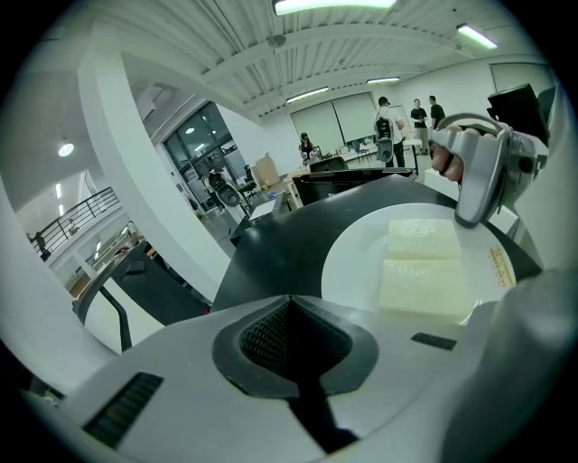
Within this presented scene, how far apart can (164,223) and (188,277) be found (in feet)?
1.210

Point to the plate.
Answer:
(361, 262)

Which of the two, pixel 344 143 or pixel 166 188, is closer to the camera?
pixel 166 188

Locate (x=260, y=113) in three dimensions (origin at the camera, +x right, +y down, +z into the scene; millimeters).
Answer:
(-952, -3927, 3732)

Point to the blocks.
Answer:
[424,268]

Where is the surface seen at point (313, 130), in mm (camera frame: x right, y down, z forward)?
(924, -3672, 4359)

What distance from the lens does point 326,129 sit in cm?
433.7

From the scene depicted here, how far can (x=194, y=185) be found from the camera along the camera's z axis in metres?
5.145

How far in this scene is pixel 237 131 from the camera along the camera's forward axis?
4193 millimetres

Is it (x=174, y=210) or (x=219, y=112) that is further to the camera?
(x=219, y=112)

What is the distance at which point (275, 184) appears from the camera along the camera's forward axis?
16.620ft

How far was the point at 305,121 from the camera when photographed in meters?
4.178

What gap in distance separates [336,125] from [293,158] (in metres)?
2.092

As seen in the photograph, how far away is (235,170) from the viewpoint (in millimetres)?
5103

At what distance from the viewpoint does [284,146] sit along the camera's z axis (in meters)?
4.621

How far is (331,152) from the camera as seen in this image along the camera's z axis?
4.767 m

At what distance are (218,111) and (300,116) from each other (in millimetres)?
3080

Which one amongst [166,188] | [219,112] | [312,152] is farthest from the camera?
[219,112]

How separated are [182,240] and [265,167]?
5.031m
